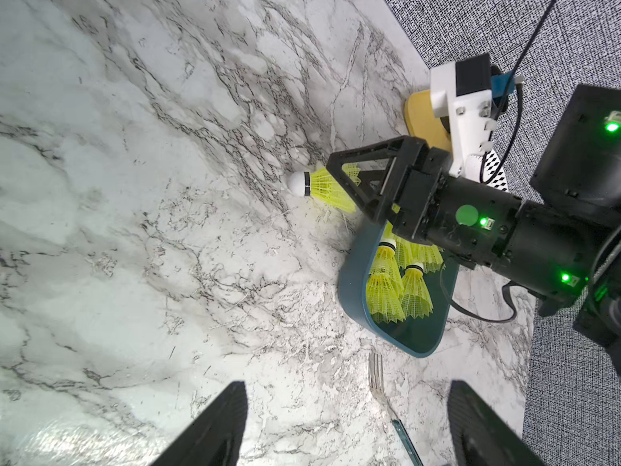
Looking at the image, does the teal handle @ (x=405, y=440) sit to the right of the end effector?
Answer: yes
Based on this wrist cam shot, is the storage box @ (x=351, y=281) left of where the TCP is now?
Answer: no
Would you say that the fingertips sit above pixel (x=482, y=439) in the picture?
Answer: Yes.
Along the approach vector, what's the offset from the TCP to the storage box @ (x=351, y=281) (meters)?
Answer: I'd say 0.199 m.
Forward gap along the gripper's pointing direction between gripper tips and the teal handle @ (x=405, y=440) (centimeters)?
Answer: Looks like 16.7 cm.
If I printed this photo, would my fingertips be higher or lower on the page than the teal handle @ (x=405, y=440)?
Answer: The fingertips are higher in the photo.
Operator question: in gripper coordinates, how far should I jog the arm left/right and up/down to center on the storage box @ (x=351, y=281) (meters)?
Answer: You'd move 0.011 m right and 0.095 m down.
